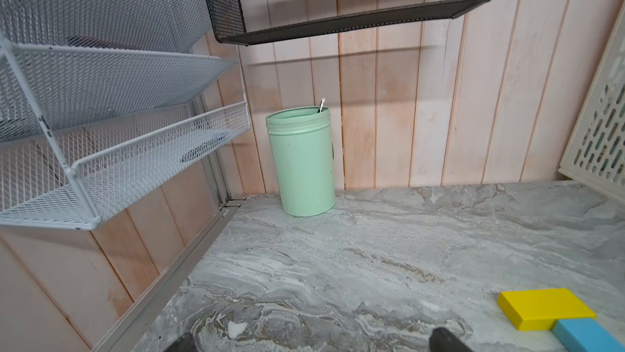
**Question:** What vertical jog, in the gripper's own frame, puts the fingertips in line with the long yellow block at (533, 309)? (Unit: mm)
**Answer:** 87 down

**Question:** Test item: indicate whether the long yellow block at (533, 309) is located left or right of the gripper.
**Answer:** right

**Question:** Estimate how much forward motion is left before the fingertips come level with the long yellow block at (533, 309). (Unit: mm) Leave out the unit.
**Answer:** 88

